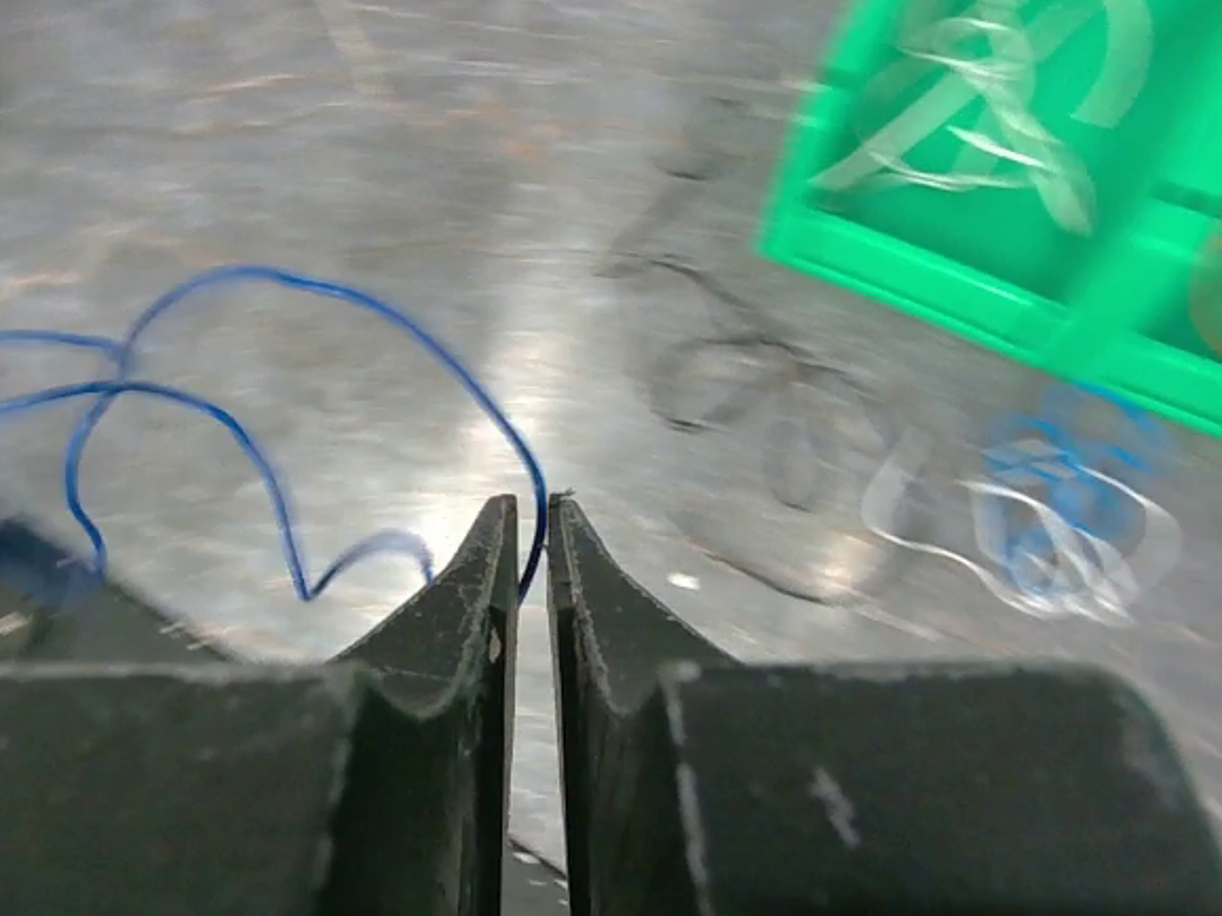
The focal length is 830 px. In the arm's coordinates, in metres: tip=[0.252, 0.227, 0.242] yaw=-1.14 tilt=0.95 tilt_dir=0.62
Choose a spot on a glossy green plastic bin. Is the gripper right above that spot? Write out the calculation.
Glossy green plastic bin: pixel (1106, 317)
Where the gripper would land: (668, 476)
Offset right in the picture ~ 0.157 m
Offset up in the picture ~ 0.056 m
Picture right, in the arm's axes = (cos(yaw), sin(yaw)) = (cos(-1.14), sin(-1.14)) = (0.418, -0.909)
Picture up, in the arm's axes = (-sin(yaw), cos(yaw)) = (0.909, 0.418)
Move = offset right * picture right + offset up * picture up = 0.157 * (0.418, -0.909) + 0.056 * (0.909, 0.418) = (0.117, -0.119) m
Goal = tip + move = (0.252, 0.227) + (0.117, -0.119) = (0.369, 0.108) m
Length of the move = sqrt(0.117**2 + (-0.119)**2) = 0.167 m
Lined up (within 0.02 m)? 0.167 >= 0.02, so no
